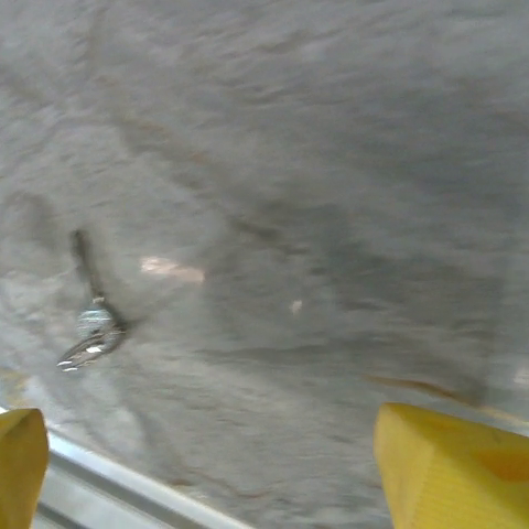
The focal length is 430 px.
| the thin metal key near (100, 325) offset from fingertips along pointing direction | 5 centimeters |
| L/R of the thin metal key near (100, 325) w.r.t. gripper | left |
